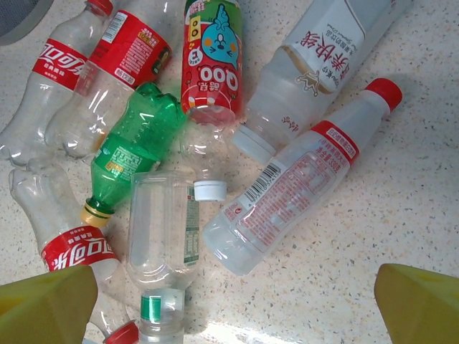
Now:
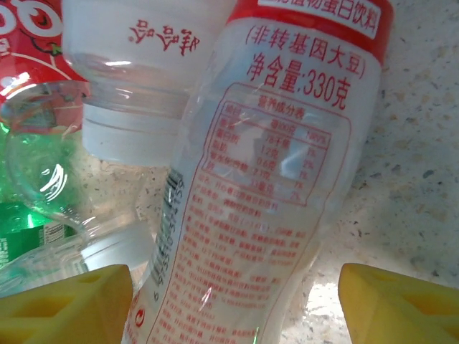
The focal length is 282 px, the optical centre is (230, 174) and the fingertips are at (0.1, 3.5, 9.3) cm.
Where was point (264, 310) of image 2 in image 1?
[285, 223]
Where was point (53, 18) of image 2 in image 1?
[236, 82]
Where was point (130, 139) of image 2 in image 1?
[257, 147]
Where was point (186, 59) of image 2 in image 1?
[293, 133]
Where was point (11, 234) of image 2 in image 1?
[144, 158]
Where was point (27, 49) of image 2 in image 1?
[224, 91]
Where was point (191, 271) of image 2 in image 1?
[270, 200]
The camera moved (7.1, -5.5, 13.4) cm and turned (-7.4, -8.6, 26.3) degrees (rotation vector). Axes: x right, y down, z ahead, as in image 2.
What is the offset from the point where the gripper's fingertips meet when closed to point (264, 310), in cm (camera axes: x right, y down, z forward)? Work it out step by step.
Match in image 1: (285, 223)
Lens distortion: small
With the camera's turn undone = (285, 223) rotated by (7.4, 8.6, -26.3) degrees = (337, 148)
Shift in y = 148 - 310 = -162 px
Pixels from centre = 148 - 174 = -26 px
Depth = (focal length · move down - pixels from centre · move ahead) / shift = (282 · (-5.5) - (-26) · 13.4) / (-162) = (-1551 - (-348.4)) / (-162) = -1202.6 / (-162) = 7.4 cm
Right of the camera = (x - centre x) · depth / focal length = (264 - 230) · 7.4 / 282 = 0.9 cm
Down from the camera = (y - centre y) · depth / focal length = (310 - 174) · 7.4 / 282 = 3.6 cm
From the fingertips = (right, down, depth) - fingertips = (0.9, 3.6, 7.4) - (0.1, 3.5, 9.3) = (0.8, 0.1, -1.9) cm
Between the fingers? yes
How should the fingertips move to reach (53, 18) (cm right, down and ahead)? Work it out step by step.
Match in image 1: (236, 82)
Lens distortion: small
With the camera's turn undone = (236, 82) rotated by (7.4, 8.6, -26.3) degrees = (226, 38)
Shift in x = 226 - 53 = 173 px
Pixels from centre = 226 - 230 = -4 px
Depth = (focal length · move right - pixels from centre · move ahead) / shift = (282 · 7.1 - (-4) · 13.4) / 173 = (2002.2 - (-53.6)) / 173 = 2055.8 / 173 = 11.9 cm
Right of the camera ≈ -7.6 cm
Down from the camera ≈ -6.8 cm
From the fingertips = (right, down, depth) - fingertips = (-7.6, -6.8, 11.9) - (0.1, 3.5, 9.3) = (-7.7, -10.3, 2.6) cm
Between the fingers? no
